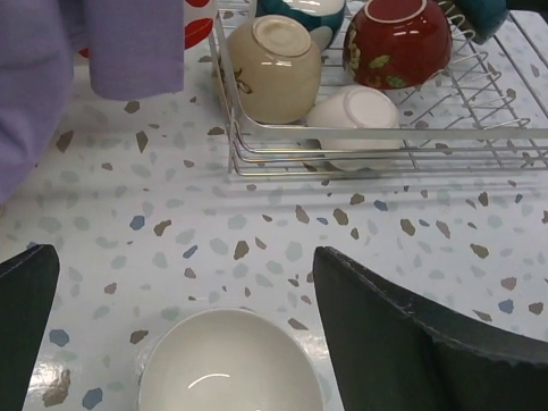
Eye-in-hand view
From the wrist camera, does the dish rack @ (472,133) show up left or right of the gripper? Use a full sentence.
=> Horizontally, the dish rack @ (472,133) is offset from the gripper to the right.
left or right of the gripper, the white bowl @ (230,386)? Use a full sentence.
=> The lateral correction needed for the white bowl @ (230,386) is to the right.
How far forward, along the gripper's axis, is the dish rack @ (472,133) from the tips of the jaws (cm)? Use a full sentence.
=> Moving straight along its axis, the tool tip reaches the level of the dish rack @ (472,133) after 22.9cm.
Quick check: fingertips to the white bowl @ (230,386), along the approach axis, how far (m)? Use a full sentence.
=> The approach-axis offset between the TCP and the white bowl @ (230,386) is 0.029m.
